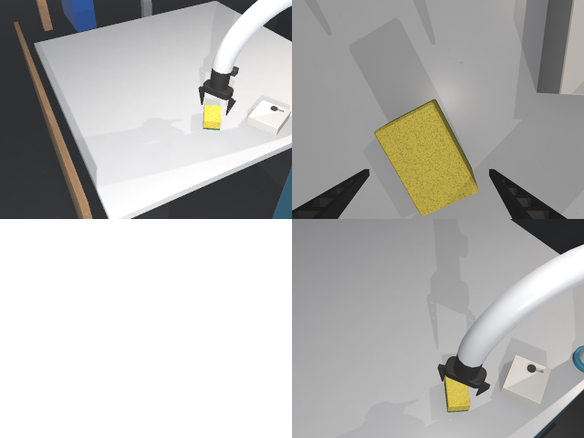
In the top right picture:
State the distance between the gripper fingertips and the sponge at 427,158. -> 0.017 meters
